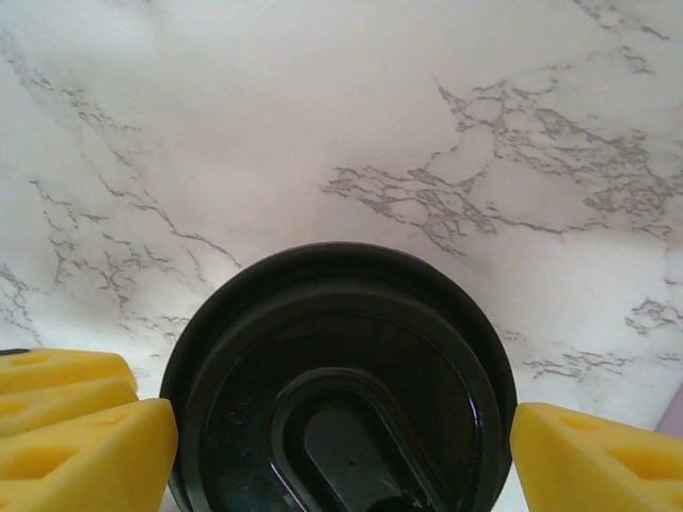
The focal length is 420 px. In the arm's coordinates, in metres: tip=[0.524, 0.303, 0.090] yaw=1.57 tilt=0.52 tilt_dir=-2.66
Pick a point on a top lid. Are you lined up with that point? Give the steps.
Top lid: at (342, 352)
Going straight down, the gripper lands at: (352, 409)
Gap right in the image ≈ -0.003 m
Gap up in the image ≈ 0.014 m
Image right, in the arm's axes = (cos(yaw), sin(yaw)) = (cos(1.57), sin(1.57)) = (0.001, 1.000)
Image up, in the arm's axes = (-sin(yaw), cos(yaw)) = (-1.000, 0.001)
Move = gap right × image right + gap up × image up = -0.003 × (0.001, 1.000) + 0.014 × (-1.000, 0.001) = (-0.014, -0.003) m
Goal = tip + move = (0.524, 0.303) + (-0.014, -0.003) = (0.510, 0.300) m
Length of the move = √((-0.014)² + (-0.003)²) = 0.014 m
Lined up (within 0.02 m)? 0.014 < 0.02, so yes
